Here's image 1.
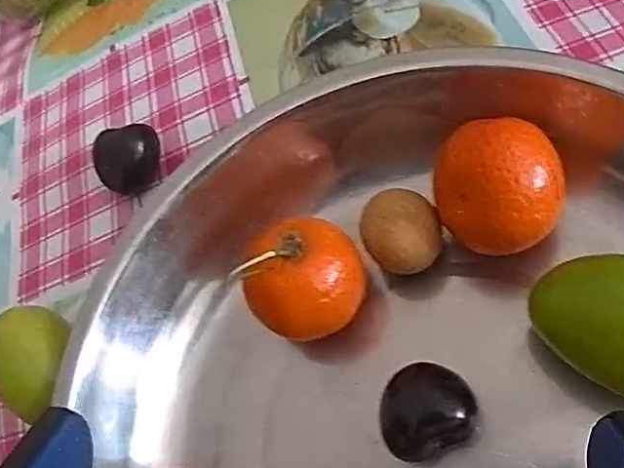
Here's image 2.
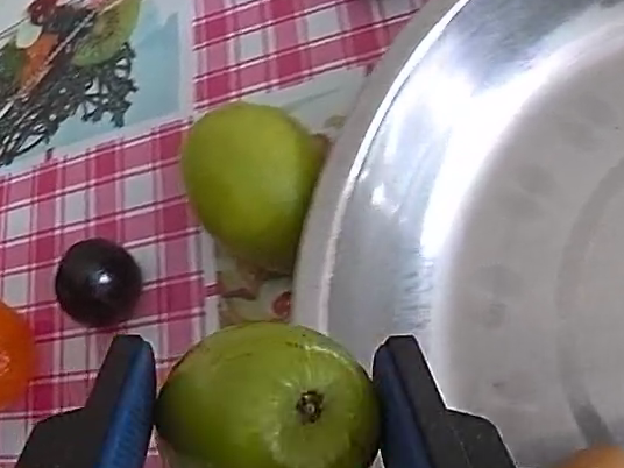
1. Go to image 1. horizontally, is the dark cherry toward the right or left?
right
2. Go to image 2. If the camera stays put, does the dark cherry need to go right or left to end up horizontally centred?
right
